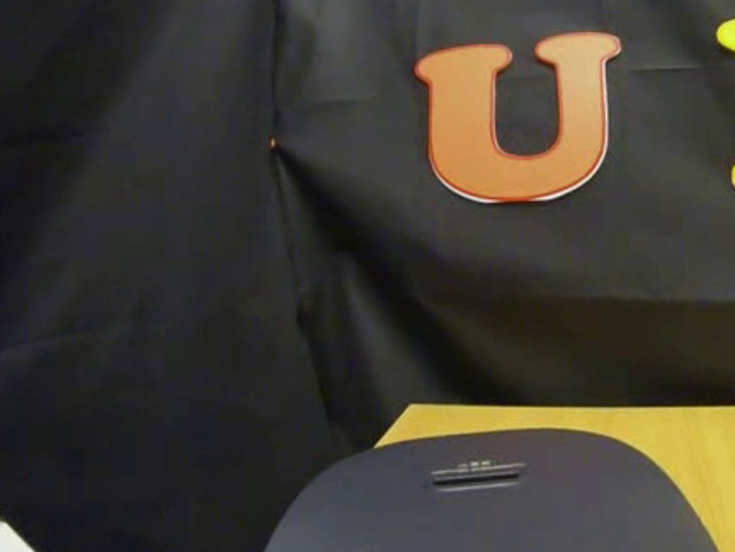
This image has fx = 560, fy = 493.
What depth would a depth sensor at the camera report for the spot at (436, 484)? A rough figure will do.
Around 239 mm
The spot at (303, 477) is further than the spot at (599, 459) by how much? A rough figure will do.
Around 759 mm
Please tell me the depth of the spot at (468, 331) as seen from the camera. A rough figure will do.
Around 808 mm
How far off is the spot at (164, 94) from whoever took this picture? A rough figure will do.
Around 814 mm
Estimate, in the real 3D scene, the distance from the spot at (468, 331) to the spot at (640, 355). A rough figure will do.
Around 262 mm
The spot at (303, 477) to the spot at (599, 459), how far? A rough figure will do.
Around 867 mm
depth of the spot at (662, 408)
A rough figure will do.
Around 654 mm
